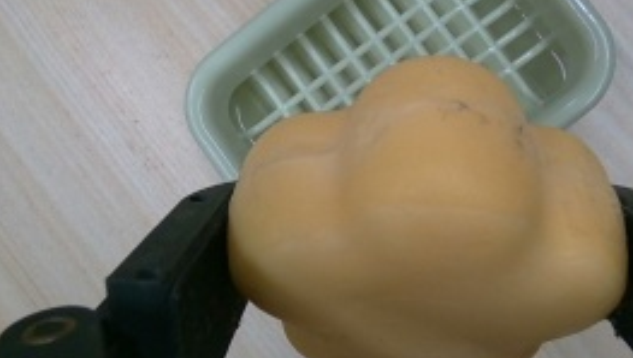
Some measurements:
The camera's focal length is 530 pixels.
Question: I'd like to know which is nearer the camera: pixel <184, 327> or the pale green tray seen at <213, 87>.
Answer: pixel <184, 327>

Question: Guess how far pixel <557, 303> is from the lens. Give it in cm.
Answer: 6.9 cm

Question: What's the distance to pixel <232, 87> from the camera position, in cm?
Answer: 17.6 cm

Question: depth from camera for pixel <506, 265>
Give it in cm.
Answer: 6.6 cm

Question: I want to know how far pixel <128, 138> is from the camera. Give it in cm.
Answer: 21.1 cm

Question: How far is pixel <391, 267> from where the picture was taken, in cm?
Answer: 6.8 cm

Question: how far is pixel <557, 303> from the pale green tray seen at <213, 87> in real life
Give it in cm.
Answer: 13.0 cm

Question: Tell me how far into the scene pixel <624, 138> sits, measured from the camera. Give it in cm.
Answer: 17.3 cm

